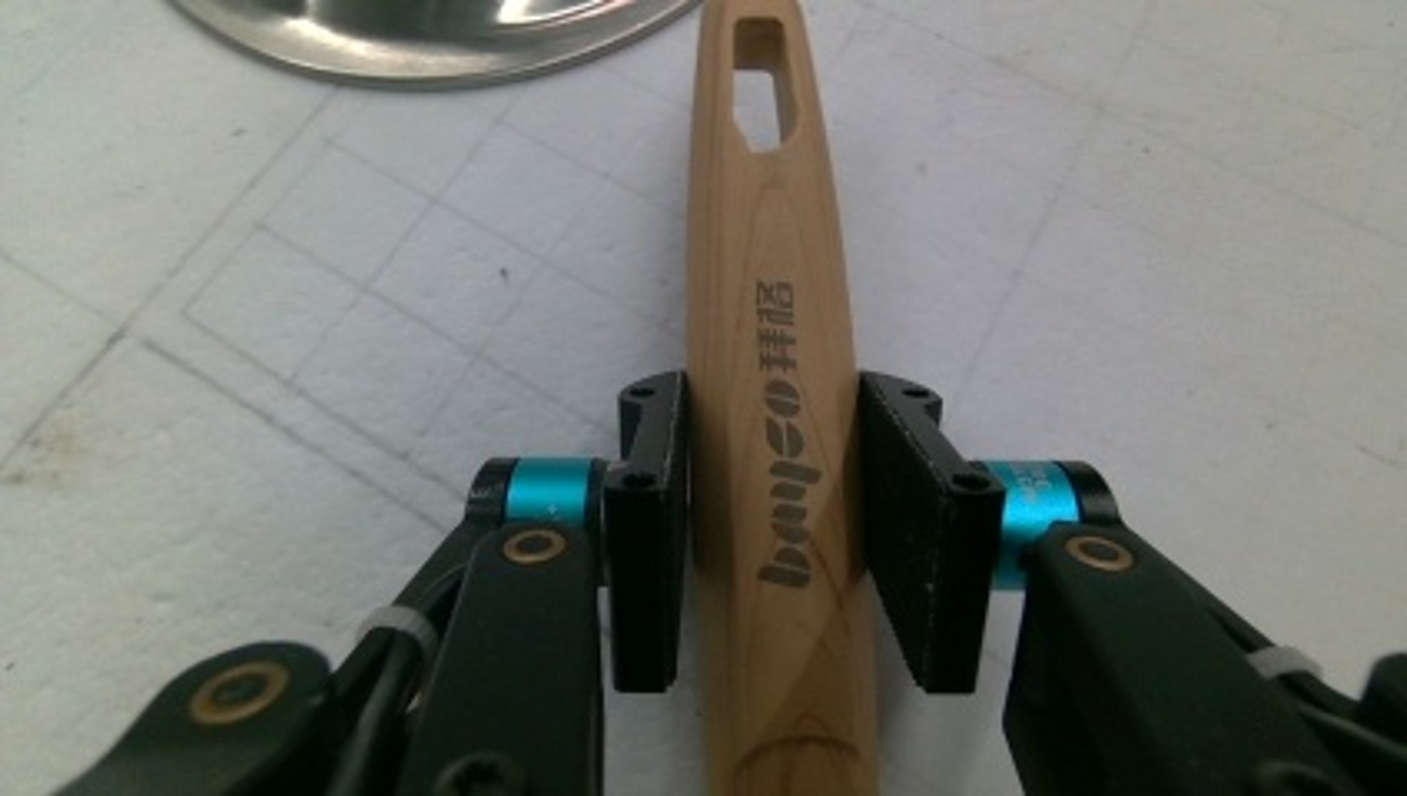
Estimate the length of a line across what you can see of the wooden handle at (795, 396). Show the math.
Real size ≈ 2.0 cm
Edge pixels: (690, 403), (853, 393)
Apparent size = √((853 − 690)² + (403 − 393)²) = 163 px
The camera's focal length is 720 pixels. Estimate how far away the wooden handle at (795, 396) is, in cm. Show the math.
Distance from the camera = focal length × real size ÷ apparent size = 720 × 2.0 ÷ 163 = 8.8 cm
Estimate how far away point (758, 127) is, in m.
0.131
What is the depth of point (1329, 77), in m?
0.136
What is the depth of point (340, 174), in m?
0.130
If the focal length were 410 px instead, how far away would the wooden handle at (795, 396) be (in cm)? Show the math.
Distance from the camera = focal length × real size ÷ apparent size = 410 × 2.0 ÷ 163 = 5.0 cm
